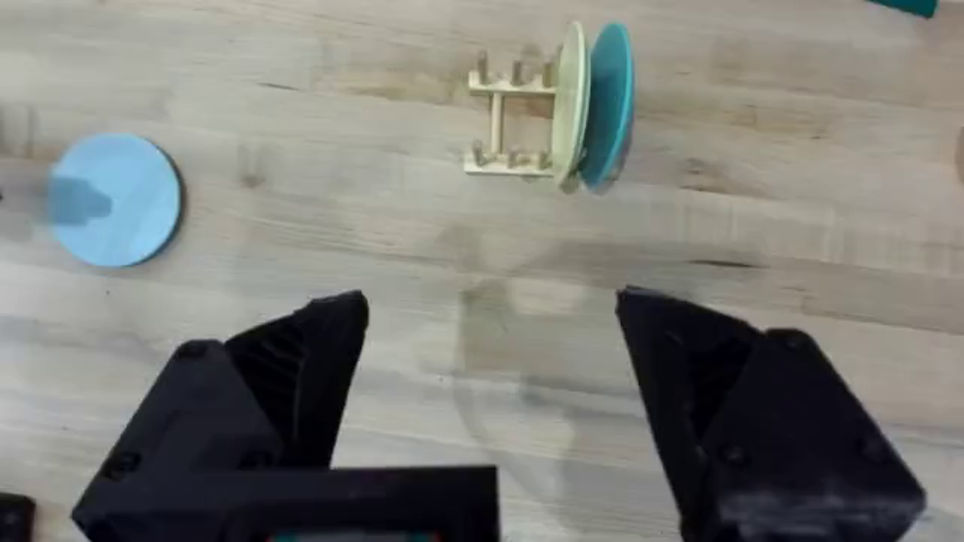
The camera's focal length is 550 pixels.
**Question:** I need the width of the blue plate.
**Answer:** It measures about 5 in.

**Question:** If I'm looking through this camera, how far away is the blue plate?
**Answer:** 19 in or so.

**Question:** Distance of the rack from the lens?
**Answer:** I'd estimate 18 in.

